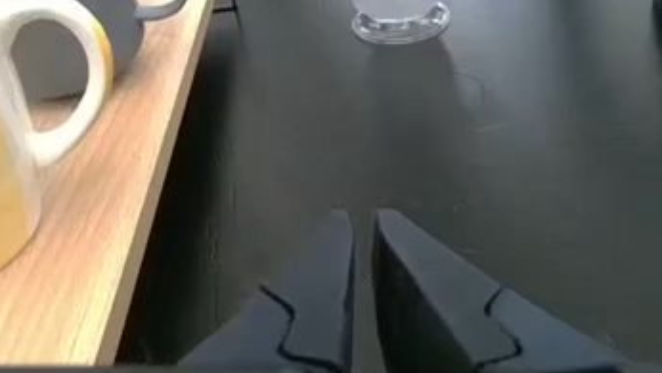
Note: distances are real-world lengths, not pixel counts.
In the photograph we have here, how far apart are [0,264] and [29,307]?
0.081ft

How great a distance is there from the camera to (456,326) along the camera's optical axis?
0.220ft

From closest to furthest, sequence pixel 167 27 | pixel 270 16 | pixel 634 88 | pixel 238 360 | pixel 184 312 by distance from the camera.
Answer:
pixel 238 360 → pixel 184 312 → pixel 634 88 → pixel 167 27 → pixel 270 16

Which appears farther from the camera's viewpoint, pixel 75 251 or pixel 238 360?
pixel 75 251

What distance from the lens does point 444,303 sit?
0.236 ft

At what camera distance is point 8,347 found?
194 millimetres

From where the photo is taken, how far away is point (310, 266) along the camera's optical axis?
0.082 metres

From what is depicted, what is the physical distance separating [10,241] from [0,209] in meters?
0.016

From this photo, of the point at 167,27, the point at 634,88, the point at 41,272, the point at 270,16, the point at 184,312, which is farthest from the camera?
the point at 270,16

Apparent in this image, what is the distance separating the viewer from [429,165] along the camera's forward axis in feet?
0.993

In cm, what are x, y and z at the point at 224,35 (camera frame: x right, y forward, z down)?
(-7.9, 44.6, -11.2)

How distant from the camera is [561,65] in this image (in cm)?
35.6

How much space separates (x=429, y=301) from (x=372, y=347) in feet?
0.526

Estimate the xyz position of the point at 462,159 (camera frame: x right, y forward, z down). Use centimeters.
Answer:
(6.3, 30.3, -1.4)

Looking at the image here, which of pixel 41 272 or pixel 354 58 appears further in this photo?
pixel 354 58

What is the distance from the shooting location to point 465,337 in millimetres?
65

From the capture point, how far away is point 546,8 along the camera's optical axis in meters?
0.412

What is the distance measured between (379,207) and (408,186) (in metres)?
0.019

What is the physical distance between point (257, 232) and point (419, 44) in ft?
0.598

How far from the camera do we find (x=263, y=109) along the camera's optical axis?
0.360 m

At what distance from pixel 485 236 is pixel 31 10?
192mm

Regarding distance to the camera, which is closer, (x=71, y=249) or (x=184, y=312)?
(x=71, y=249)

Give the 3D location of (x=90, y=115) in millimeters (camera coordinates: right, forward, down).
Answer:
(-87, 218, -26)
